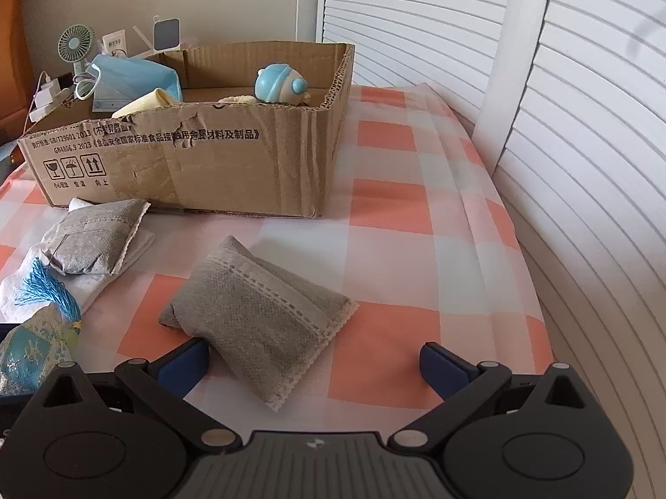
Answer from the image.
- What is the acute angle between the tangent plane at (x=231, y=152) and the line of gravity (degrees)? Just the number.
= 0
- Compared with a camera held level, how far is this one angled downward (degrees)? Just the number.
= 46
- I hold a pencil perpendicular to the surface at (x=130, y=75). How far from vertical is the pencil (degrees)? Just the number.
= 89
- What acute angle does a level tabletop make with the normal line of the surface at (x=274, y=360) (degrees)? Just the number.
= 70
